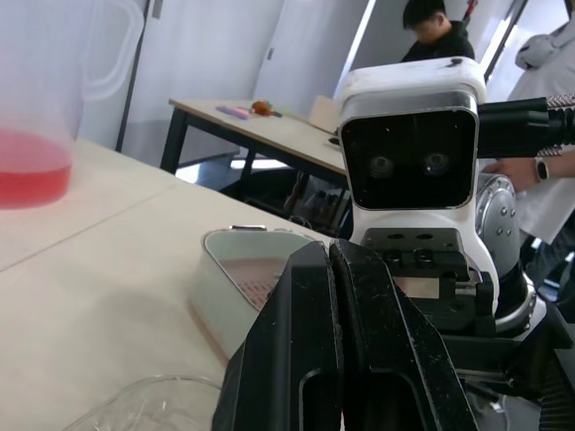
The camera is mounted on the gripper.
[INFO] the surface at 478,102 distance from lens: 4.7 inches
[INFO] lens-to-surface at 187,343 distance: 13.0 inches
[INFO] the surface at 384,94 z distance from camera: 4.7 inches
[INFO] the colander near 257,268 camera range: 16.5 inches
[INFO] farther-by the surface at 138,323 vs the surface at 563,111: 8.3 inches
